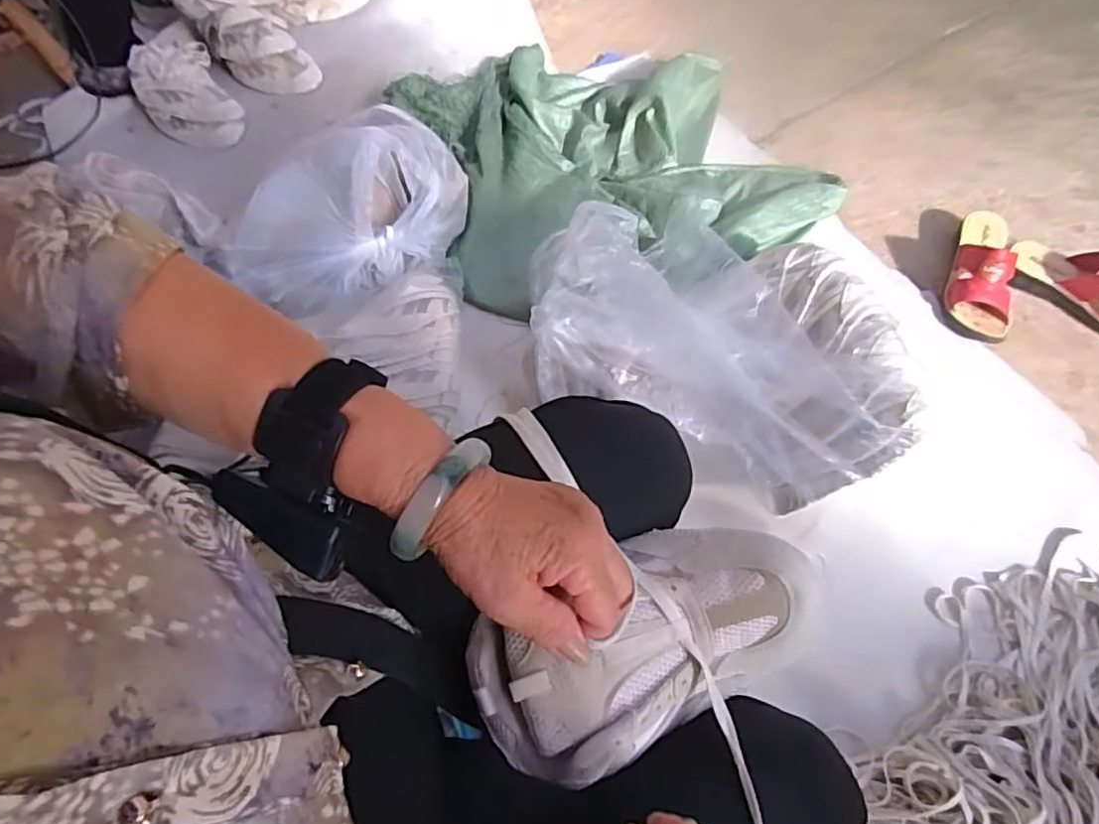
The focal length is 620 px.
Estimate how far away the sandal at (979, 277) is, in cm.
94.4
